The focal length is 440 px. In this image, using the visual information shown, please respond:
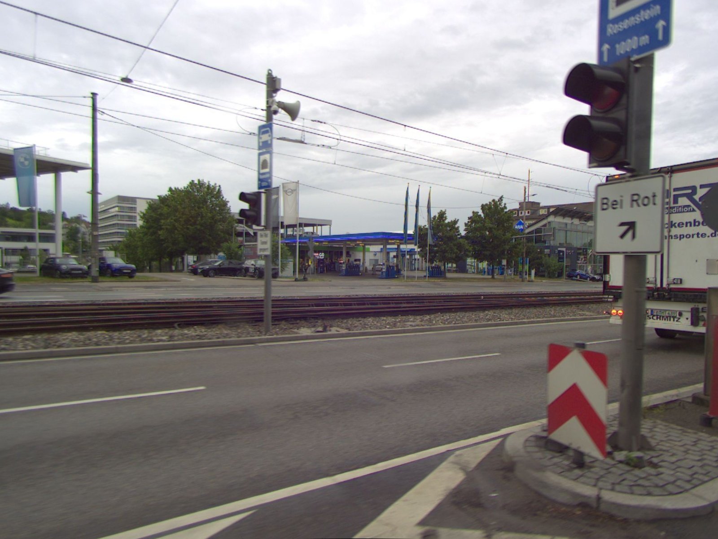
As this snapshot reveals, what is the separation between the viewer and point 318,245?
261ft

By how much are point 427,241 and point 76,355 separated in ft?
146

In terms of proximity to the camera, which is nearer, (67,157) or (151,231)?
(67,157)

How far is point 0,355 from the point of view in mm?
7402

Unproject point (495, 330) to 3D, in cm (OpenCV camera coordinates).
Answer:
(387, 168, 1250)

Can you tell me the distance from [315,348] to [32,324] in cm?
602

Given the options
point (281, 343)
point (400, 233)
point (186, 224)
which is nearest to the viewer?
point (281, 343)

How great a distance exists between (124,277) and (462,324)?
24527mm

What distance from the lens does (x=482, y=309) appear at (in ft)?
56.0

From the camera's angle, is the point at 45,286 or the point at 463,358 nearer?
the point at 463,358

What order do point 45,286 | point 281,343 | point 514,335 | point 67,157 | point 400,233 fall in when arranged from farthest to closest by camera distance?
point 400,233, point 67,157, point 45,286, point 514,335, point 281,343

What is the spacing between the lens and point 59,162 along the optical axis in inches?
1463

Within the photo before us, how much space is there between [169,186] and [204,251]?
1064cm

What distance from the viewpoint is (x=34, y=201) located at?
28271mm

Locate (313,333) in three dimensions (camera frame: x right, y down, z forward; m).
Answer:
(-1.10, 1.49, 10.67)

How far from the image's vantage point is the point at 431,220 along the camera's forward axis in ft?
176

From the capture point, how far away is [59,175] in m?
37.8

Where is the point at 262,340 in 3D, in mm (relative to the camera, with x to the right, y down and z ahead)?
(-2127, 1509, 9739)

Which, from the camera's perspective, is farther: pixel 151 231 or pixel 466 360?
pixel 151 231

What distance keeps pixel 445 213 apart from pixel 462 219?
791 centimetres

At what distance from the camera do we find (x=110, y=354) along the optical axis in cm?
784

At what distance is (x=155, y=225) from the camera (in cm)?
5997

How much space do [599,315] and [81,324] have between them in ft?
39.1
